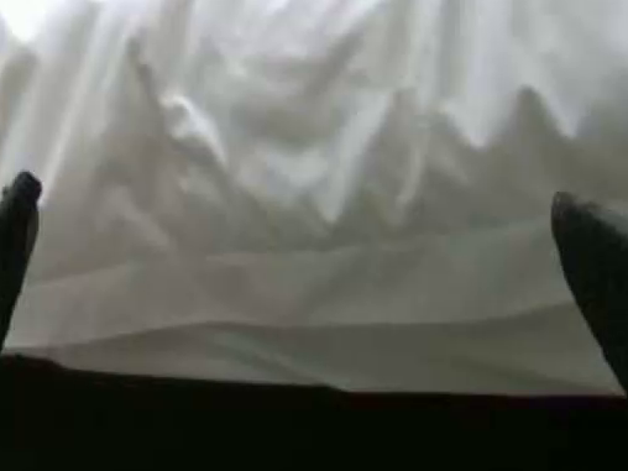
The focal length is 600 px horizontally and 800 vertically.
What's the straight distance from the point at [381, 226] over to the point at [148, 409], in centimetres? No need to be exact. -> about 24 centimetres
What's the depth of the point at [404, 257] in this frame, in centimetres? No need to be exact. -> about 32 centimetres
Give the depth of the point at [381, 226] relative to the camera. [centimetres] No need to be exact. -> about 31 centimetres
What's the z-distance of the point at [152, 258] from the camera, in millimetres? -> about 381 millimetres
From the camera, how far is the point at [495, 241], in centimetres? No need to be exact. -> about 31 centimetres
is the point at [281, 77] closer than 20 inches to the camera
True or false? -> true
